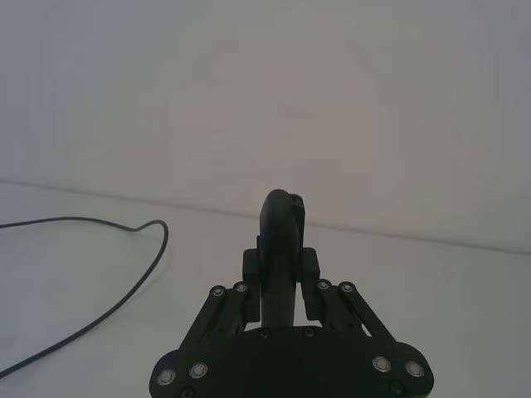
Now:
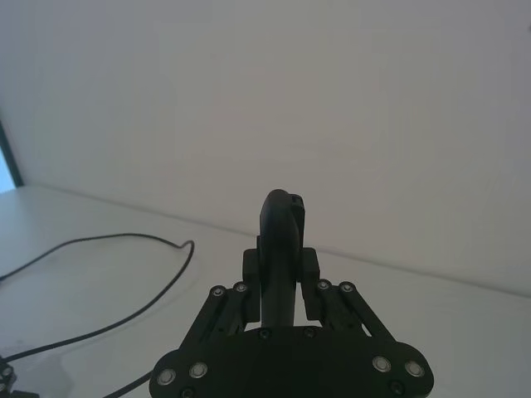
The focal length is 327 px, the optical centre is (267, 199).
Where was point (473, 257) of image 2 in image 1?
[433, 215]
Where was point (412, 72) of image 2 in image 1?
[378, 26]
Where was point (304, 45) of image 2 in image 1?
out of view
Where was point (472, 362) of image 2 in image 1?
[449, 309]
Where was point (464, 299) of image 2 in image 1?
[430, 254]
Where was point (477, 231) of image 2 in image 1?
[437, 189]
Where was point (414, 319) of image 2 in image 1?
[389, 276]
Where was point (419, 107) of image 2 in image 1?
[384, 63]
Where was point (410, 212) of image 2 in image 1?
[374, 174]
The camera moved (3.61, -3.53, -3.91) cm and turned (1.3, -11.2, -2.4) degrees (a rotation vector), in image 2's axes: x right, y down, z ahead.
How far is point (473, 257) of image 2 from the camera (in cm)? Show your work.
Match in image 1: (433, 215)
Lens distortion: small
Corrected for the turn = (433, 215) rotated by (-1.3, 11.2, 2.4) degrees = (523, 234)
Parallax in x = 523 - 473 = 50 px
Pixels from centre = 523 - 267 = 256 px
Depth = (focal length · move right - pixels from centre · move ahead) / parallax = (327 · 3.61 - 256 · (-3.91)) / 50 = (1180.47 - (-1000.96)) / 50 = 2181.43 / 50 = 43.6 cm
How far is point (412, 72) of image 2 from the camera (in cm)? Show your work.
Match in image 1: (378, 26)
Lens distortion: small
Corrected for the turn = (378, 26) rotated by (-1.3, 11.2, 2.4) degrees = (461, 26)
Parallax in x = 461 - 412 = 49 px
Pixels from centre = 461 - 267 = 194 px
Depth = (focal length · move right - pixels from centre · move ahead) / parallax = (327 · 3.61 - 194 · (-3.91)) / 49 = (1180.47 - (-758.54)) / 49 = 1939.01 / 49 = 39.6 cm
